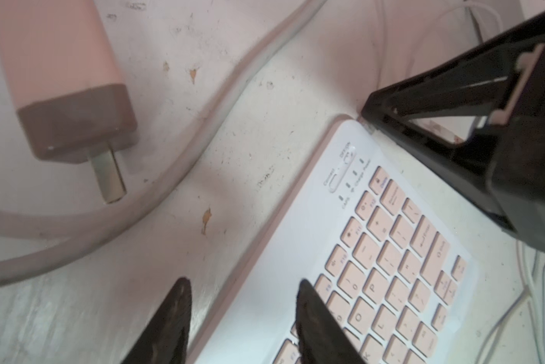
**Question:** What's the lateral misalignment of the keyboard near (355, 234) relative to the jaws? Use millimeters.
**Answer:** I'd say 65mm to the right.

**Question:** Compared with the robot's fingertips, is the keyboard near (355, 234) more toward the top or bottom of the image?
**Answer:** The keyboard near (355, 234) is closer to the top edge than the robot's fingertips.

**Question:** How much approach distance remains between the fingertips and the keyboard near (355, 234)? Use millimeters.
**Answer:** About 47mm.

